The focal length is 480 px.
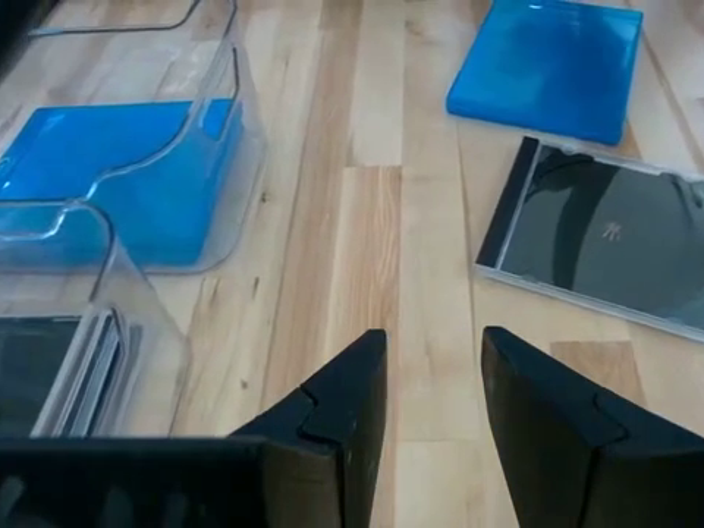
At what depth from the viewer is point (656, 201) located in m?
0.312

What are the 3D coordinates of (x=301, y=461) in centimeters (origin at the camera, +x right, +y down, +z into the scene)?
(-0.5, 1.9, 4.5)

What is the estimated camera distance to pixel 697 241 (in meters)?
0.289

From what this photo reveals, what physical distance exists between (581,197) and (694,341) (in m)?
0.121

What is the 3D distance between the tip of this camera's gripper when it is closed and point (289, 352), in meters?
0.196

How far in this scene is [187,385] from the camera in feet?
0.951

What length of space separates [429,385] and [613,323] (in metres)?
0.119

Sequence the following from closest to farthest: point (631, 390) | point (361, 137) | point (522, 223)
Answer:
point (631, 390)
point (522, 223)
point (361, 137)

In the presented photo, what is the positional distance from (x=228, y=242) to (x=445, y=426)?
0.196 m

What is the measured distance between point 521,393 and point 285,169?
33.5 centimetres

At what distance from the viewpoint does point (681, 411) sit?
9.33 inches

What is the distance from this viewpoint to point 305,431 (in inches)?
2.43

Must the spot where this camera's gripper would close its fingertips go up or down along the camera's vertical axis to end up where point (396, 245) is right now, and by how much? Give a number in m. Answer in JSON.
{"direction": "up", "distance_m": 0.033}

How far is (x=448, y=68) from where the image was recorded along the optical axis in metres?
0.439

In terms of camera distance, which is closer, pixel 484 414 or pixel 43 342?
pixel 484 414

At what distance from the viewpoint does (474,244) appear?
31.9 centimetres

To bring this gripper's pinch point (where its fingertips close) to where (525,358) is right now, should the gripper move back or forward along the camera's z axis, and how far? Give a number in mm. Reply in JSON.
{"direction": "back", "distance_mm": 24}

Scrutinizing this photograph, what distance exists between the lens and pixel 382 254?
0.325 meters

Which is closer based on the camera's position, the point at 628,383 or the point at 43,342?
the point at 628,383

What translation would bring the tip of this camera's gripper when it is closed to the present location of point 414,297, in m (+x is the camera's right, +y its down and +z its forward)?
(0.020, 0.001, 0.194)

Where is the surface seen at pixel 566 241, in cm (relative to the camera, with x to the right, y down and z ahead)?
(14.4, -1.5, 30.6)

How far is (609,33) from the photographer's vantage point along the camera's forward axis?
422mm

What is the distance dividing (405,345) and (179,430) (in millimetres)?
137

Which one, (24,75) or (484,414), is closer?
(484,414)

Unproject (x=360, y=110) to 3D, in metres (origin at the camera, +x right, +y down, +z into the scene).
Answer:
(0.008, -0.134, 0.418)

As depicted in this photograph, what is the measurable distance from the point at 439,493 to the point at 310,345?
4.42 inches

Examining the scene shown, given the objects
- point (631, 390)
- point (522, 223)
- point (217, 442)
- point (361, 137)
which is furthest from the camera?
point (361, 137)
